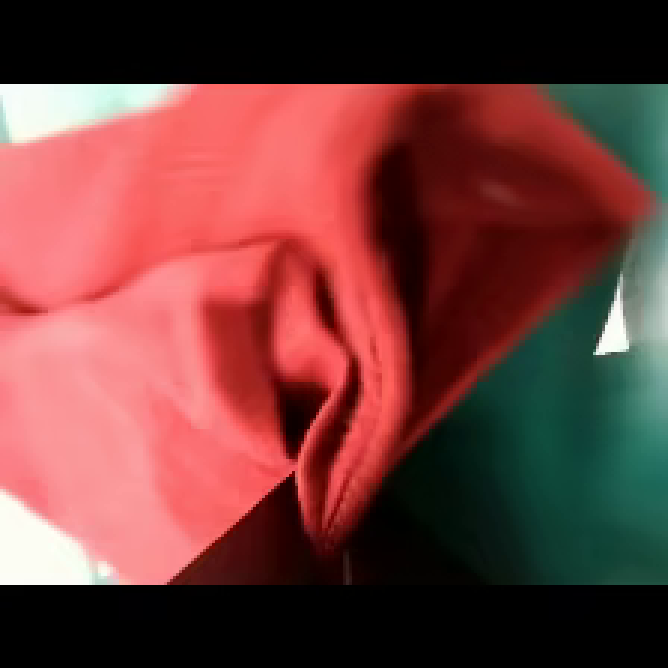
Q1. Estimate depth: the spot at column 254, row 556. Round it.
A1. Around 11 cm

